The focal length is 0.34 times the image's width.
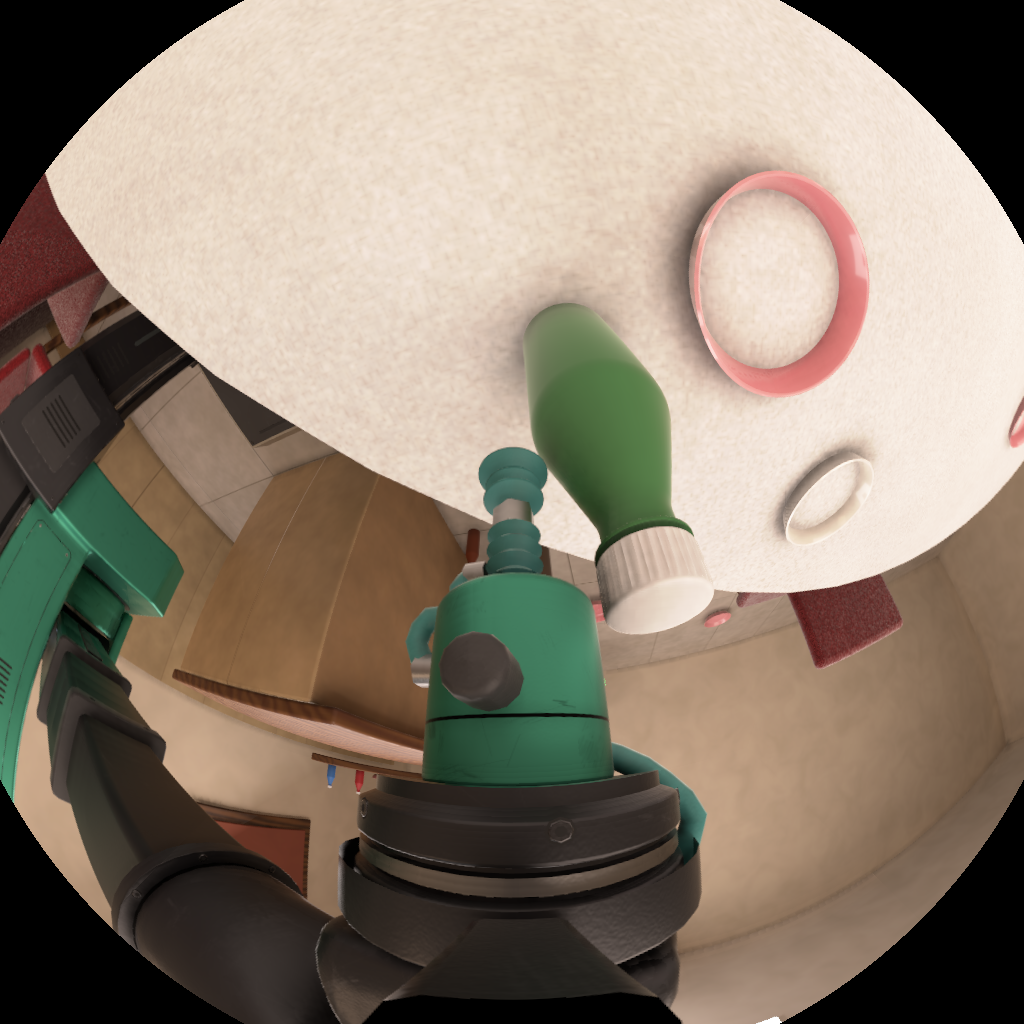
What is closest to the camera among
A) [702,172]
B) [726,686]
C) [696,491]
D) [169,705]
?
[702,172]

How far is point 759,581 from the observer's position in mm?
440

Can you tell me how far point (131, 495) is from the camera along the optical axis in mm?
1006

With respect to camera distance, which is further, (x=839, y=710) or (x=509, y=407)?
(x=839, y=710)

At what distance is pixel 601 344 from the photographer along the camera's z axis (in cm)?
13.1

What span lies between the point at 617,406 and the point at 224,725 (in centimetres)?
243.7

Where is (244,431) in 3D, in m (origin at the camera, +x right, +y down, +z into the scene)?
(-0.875, -0.263, 0.883)

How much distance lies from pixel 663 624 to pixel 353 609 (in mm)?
867

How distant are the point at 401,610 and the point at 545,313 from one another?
101.7 cm

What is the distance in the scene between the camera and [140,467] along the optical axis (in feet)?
3.508

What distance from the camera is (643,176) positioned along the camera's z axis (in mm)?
125

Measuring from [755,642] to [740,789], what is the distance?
1.538m

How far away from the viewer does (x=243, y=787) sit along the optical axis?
3.840ft

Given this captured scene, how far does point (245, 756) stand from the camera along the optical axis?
1303mm

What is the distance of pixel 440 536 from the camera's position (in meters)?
1.468

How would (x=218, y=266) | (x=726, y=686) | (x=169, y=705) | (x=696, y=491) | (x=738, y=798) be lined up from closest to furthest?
(x=218, y=266)
(x=696, y=491)
(x=169, y=705)
(x=738, y=798)
(x=726, y=686)

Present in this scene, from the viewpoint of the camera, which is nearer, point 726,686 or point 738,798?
point 738,798

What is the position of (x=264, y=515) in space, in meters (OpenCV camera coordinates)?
(-0.964, 0.014, 1.120)

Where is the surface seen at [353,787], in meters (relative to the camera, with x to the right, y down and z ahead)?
(-1.338, 2.325, 2.074)

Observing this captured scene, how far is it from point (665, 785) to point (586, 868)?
0.101 feet

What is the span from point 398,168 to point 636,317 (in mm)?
179

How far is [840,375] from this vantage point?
200 millimetres

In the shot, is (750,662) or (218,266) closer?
(218,266)
